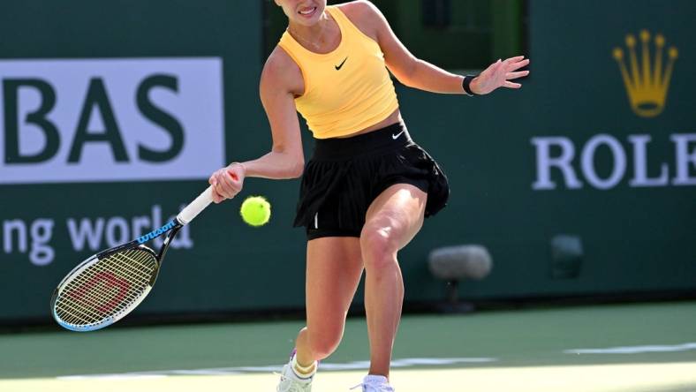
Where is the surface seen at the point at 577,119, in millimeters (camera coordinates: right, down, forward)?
(1257, -419, 15727)

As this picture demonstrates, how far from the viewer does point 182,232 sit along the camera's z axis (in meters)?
14.8

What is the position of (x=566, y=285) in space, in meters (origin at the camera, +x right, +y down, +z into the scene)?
(1.20, 0.49, 15.80)

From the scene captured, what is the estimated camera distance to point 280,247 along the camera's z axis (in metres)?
15.1

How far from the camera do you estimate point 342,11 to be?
29.7ft

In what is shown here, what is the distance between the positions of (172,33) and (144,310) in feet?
4.75

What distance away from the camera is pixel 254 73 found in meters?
15.0

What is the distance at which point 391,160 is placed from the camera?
29.1 ft

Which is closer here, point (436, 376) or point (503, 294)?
point (436, 376)

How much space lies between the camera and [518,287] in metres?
15.7

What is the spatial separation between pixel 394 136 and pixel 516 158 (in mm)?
6646

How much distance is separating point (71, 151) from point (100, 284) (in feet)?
19.2

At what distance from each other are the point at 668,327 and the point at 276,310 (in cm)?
220

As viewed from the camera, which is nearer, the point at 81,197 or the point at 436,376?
the point at 436,376

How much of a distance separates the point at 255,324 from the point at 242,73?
52.6 inches

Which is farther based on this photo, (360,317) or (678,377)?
(360,317)

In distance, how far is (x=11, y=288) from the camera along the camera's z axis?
14.6m

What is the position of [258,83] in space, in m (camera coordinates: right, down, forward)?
(-0.47, -0.59, 15.01)

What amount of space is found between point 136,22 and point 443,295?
2.34 m

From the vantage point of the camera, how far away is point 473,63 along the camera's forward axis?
1538 cm

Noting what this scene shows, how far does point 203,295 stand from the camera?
49.1ft
